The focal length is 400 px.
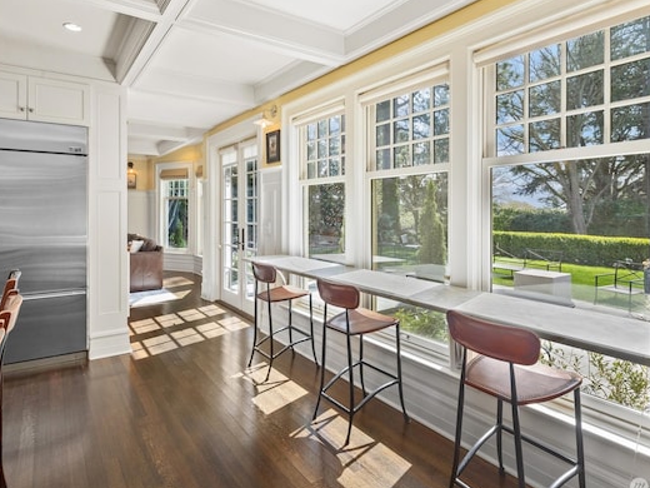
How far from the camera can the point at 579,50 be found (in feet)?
6.71

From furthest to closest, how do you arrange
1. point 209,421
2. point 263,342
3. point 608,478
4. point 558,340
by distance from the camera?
point 263,342 → point 209,421 → point 608,478 → point 558,340

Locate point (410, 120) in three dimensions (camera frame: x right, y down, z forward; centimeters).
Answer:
(64, -92, 298)

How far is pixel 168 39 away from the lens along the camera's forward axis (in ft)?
9.29

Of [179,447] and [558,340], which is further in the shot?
[179,447]

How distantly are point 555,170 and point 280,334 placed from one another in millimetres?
3091

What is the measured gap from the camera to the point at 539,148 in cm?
221

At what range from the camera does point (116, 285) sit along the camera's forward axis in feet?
12.6

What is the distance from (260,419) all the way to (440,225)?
1.79 m

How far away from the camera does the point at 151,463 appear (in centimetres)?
216

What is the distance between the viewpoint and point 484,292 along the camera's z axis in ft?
7.96

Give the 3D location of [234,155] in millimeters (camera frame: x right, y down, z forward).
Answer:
(-1277, -1243, 5600)

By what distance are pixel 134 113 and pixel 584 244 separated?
5493mm

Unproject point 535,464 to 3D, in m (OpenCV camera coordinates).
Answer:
(1.06, 1.11, 2.02)

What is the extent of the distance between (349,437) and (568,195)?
1822 millimetres

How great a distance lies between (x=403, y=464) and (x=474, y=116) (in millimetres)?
2054

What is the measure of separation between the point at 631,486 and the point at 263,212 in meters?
3.88

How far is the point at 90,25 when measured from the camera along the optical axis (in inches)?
118

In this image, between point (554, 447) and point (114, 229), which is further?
point (114, 229)

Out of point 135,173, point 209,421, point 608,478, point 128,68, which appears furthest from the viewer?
point 135,173

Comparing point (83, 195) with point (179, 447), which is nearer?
point (179, 447)

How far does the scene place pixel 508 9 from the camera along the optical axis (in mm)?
2211

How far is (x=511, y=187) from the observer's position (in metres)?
2.35
